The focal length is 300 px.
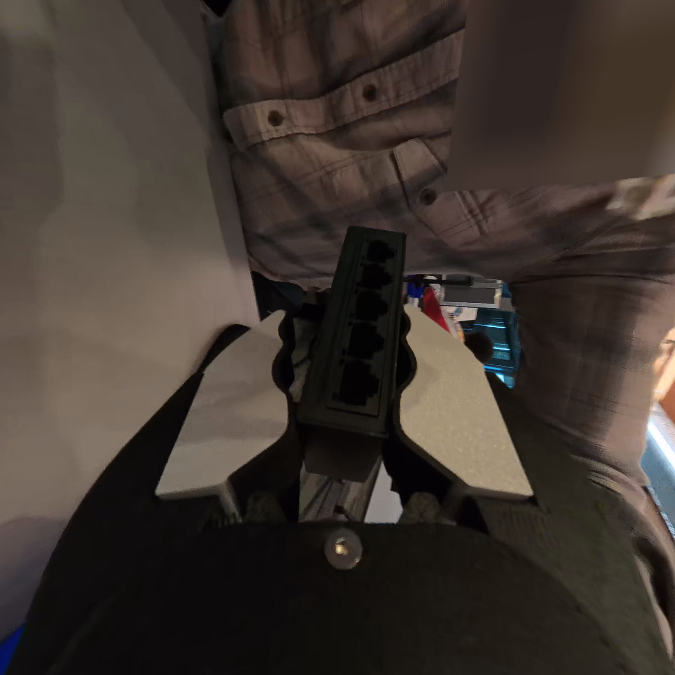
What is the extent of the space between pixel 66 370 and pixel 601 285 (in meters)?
0.444

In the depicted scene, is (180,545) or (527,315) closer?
(180,545)

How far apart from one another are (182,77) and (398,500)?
4534mm

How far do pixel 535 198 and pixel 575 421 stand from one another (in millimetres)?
211

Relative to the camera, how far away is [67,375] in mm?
223

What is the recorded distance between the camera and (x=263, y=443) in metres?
0.070

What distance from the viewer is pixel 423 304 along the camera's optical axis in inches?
77.97

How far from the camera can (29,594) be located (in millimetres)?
221

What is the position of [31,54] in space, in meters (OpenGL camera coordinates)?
(-0.178, 0.166, -0.182)

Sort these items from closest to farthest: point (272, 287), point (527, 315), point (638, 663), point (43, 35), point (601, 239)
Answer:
point (638, 663)
point (43, 35)
point (601, 239)
point (527, 315)
point (272, 287)

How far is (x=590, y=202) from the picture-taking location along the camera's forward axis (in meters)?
0.250

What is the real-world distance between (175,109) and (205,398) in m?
0.305

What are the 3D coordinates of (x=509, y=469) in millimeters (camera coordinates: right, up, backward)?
(37, -28, -64)

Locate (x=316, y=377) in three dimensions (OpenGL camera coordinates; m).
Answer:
(-0.005, -0.011, -0.081)

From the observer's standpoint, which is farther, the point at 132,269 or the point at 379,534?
the point at 132,269

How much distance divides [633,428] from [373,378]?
331 mm

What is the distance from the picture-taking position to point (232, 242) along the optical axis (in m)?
0.359

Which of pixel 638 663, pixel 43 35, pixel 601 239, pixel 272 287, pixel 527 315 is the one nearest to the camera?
pixel 638 663

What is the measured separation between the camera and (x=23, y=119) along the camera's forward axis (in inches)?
7.20

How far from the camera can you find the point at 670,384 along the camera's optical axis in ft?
10.612

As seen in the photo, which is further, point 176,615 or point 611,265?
point 611,265

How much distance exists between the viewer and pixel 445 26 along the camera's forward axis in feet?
0.750

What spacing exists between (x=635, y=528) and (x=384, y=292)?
0.293 meters
